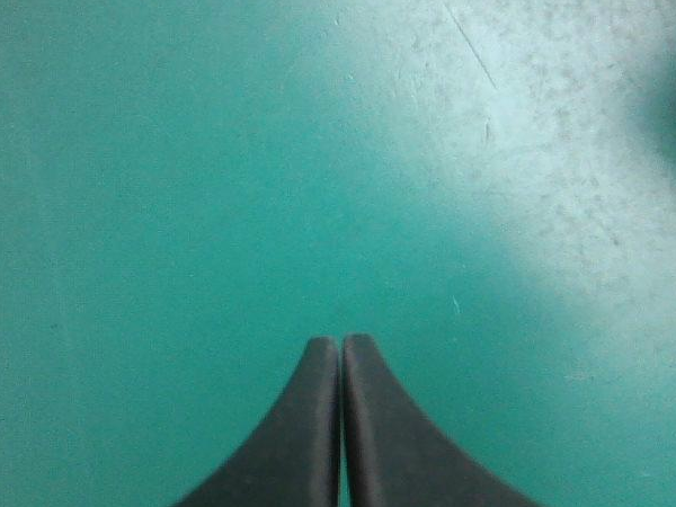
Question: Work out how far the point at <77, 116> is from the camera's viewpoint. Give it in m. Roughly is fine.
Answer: 0.26 meters

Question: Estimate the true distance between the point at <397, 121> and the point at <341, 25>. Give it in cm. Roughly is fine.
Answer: 5 centimeters

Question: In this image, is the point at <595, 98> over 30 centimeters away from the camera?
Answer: nope

